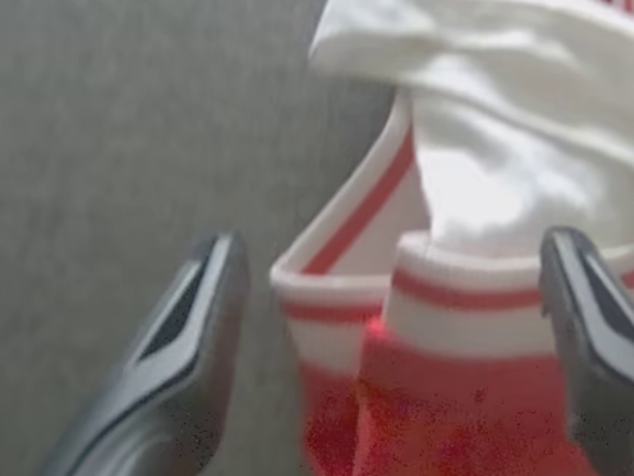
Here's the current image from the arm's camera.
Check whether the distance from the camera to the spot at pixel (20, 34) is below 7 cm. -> nope
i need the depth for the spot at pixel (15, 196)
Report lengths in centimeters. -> Roughly 13.6 cm.
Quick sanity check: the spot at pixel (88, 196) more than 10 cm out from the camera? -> yep
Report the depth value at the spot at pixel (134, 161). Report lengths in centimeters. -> 14.3 cm or so.
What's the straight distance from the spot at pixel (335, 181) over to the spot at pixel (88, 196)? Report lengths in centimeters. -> It comes to 4.6 cm.
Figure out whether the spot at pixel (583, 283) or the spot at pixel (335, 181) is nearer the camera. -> The nearer one is the spot at pixel (583, 283).
